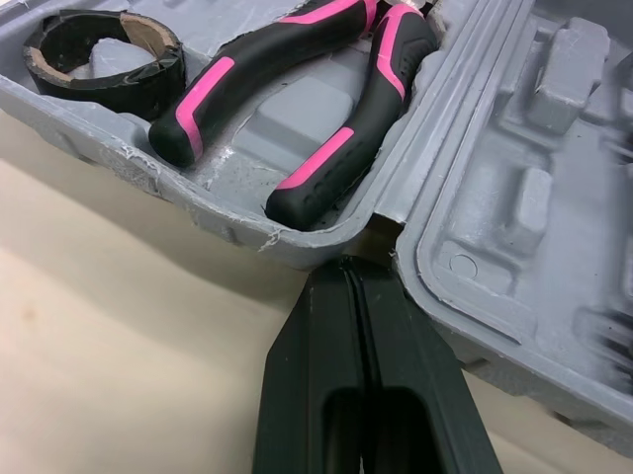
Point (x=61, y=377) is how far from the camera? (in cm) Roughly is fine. about 8 centimeters
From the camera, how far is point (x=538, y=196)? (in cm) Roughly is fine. about 11 centimeters
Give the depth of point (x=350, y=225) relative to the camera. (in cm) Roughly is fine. about 9 centimeters
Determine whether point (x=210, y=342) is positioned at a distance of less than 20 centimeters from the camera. yes
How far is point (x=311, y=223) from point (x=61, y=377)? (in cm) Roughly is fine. about 6 centimeters
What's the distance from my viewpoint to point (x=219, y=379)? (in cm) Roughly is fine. about 9 centimeters
